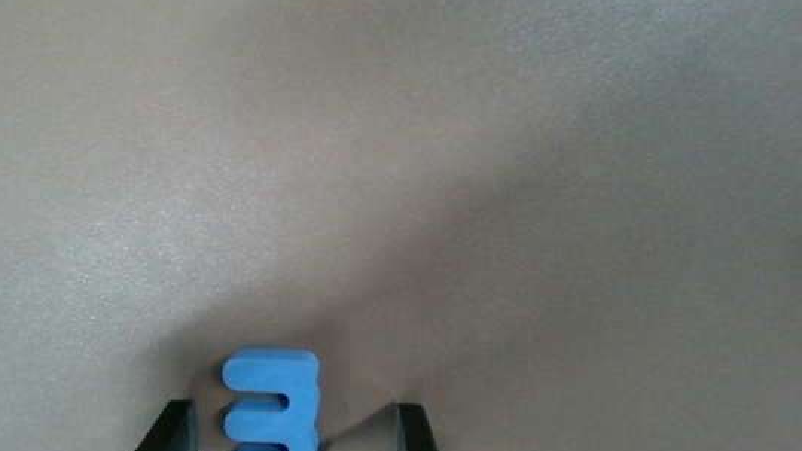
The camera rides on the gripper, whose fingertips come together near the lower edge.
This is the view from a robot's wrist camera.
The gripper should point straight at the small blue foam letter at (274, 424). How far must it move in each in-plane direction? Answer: Move 0.2 in to the left and 0.5 in up to align with the small blue foam letter at (274, 424).
